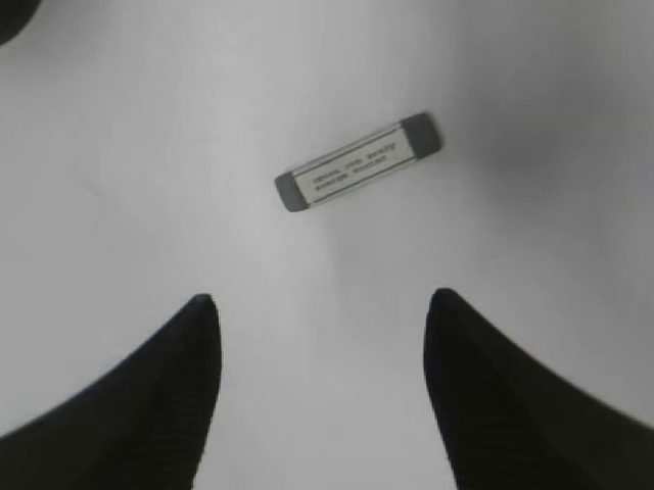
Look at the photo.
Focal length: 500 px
The Euclidean distance from the gripper fingertips to the eraser is 77 mm.
